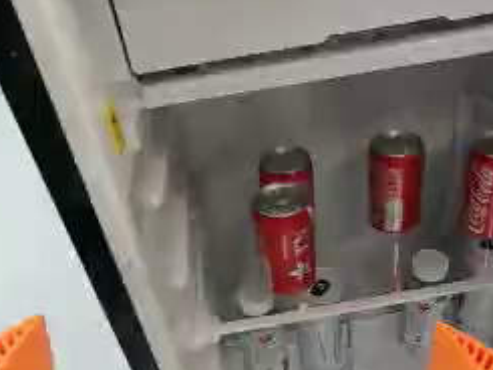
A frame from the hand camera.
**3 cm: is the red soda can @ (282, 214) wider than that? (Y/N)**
Y.

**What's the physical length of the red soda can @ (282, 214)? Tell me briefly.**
The true length of the red soda can @ (282, 214), not its pixel size, is 10.7 cm.

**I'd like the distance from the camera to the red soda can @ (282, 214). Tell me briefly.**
The distance between the lens and the red soda can @ (282, 214) is 43.5 cm.

